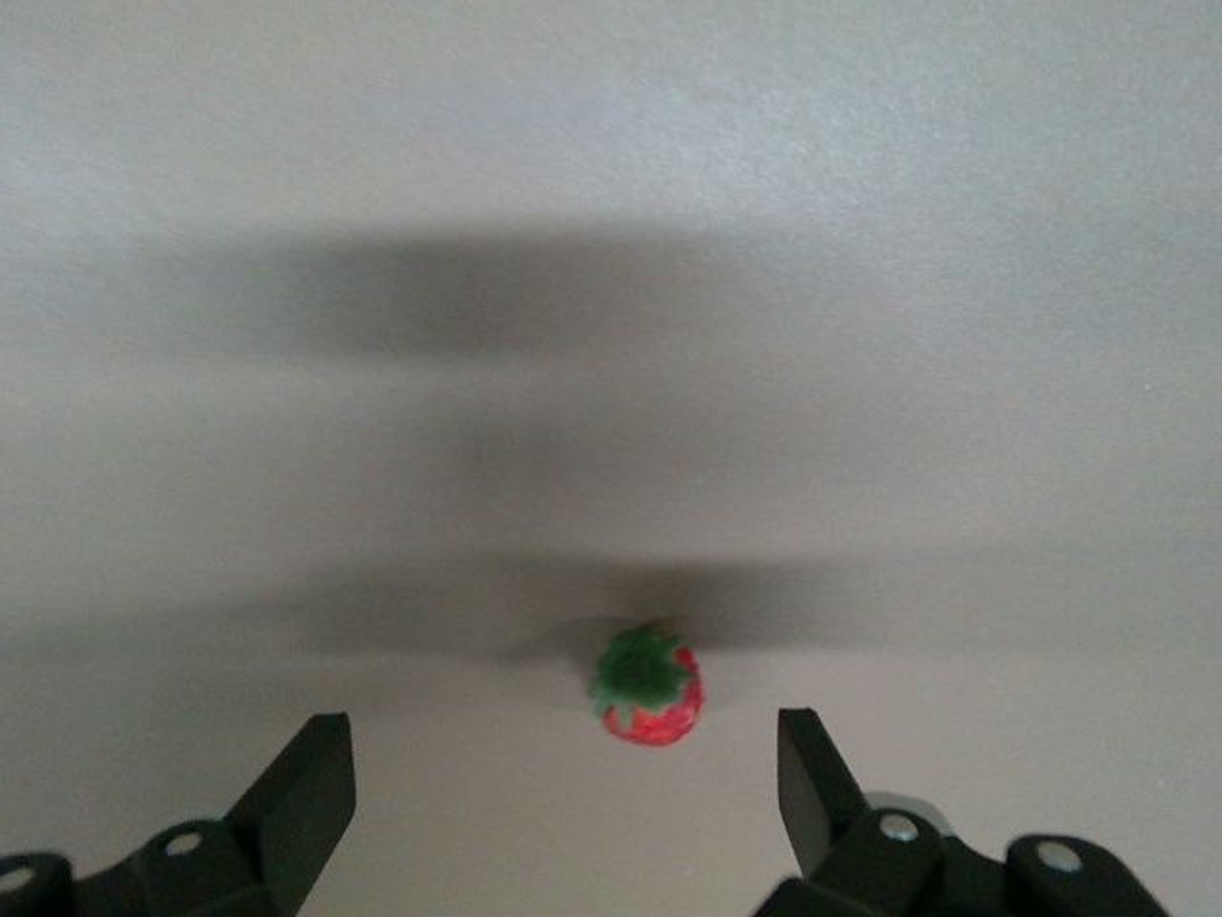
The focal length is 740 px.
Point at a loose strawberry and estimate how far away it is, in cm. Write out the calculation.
Position in the image: (648, 690)
Edges: (631, 628), (661, 746)
Size in pixels = √((661 − 631)² + (746 − 628)²) = 122 px
Physical size ≈ 3.4 cm
Distance from the camera = focal length × physical size ÷ size in pixels = 740 × 3.4 ÷ 122 = 20.6 cm
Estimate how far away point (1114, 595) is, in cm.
21.6
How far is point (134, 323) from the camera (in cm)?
19.8
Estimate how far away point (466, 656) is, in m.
0.228
